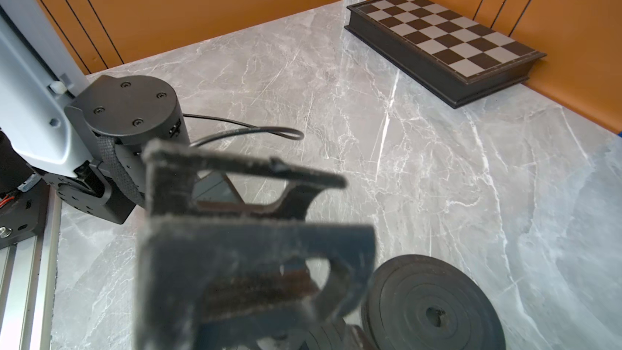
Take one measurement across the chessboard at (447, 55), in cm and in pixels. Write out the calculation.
True size ≈ 31.7 cm
Opposite edges: (350, 10), (509, 85)
Size in pixels = √((509 − 350)² + (85 − 10)²) = 176 px
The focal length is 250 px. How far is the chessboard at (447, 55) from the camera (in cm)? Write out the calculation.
Distance from the camera = focal length × true size ÷ size in pixels = 250 × 31.7 ÷ 176 = 45.0 cm
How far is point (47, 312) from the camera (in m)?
0.251
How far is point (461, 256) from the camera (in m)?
0.254
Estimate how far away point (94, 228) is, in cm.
30.3
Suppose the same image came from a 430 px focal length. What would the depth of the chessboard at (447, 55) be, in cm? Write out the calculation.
Distance from the camera = focal length × true size ÷ size in pixels = 430 × 31.7 ÷ 176 = 77.4 cm
